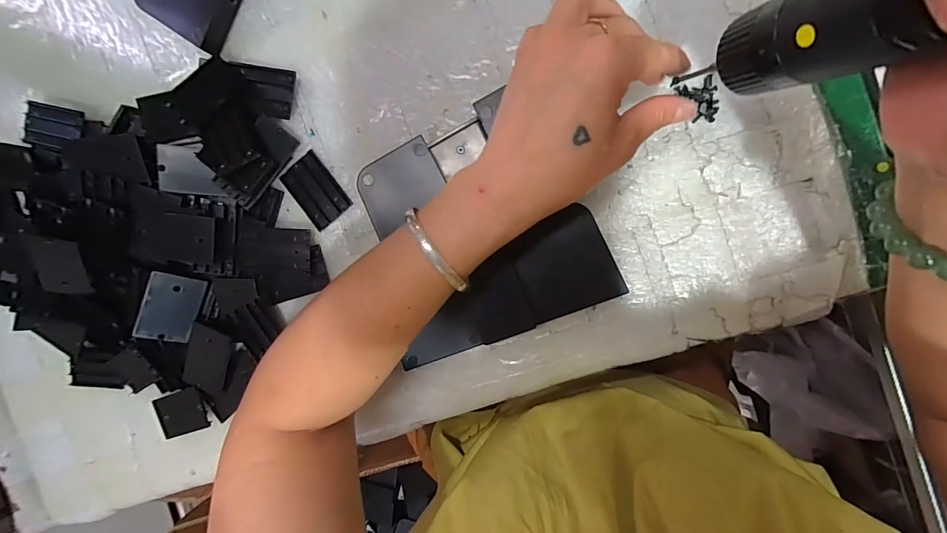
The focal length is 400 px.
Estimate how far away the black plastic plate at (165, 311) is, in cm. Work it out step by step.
Edge pixels: (177, 275), (158, 340)
Real size ≈ 5.3 cm
Apparent size = √((177 - 158)² + (340 - 275)²) = 68 px
Distance from the camera = focal length · real size / apparent size = 400 · 5.3 / 68 = 31.2 cm
